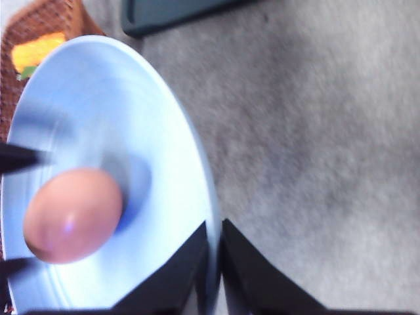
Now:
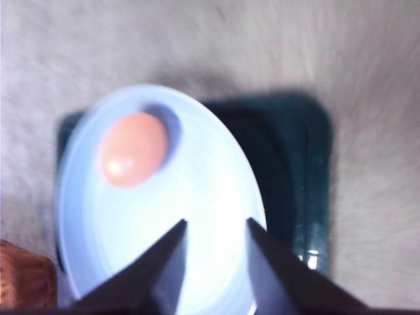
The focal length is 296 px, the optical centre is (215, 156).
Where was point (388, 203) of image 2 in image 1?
out of view
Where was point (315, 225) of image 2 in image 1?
out of view
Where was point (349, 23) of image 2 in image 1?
out of view
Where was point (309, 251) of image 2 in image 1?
out of view
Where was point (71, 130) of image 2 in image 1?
out of view
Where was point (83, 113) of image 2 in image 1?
out of view
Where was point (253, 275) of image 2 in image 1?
on the gripper
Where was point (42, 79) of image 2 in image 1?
out of view
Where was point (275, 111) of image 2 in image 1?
out of view
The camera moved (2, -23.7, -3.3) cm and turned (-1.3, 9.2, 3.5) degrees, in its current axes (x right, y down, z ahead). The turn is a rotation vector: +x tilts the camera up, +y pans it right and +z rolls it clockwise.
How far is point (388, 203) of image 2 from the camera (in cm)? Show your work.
In image 1: out of view, so can't triangulate
Depth ≈ 16.0 cm
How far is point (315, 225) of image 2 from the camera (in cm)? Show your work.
In image 1: out of view, so can't triangulate
Depth ≈ 17.3 cm
